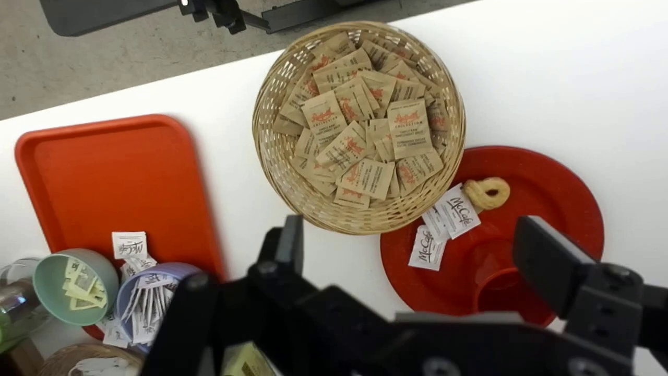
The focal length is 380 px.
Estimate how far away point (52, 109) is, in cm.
54.6
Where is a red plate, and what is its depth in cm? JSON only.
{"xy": [550, 195], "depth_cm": 46.8}
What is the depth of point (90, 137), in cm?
54.4
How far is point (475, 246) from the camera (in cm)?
50.9
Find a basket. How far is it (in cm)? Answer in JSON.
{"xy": [388, 214], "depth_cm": 44.4}
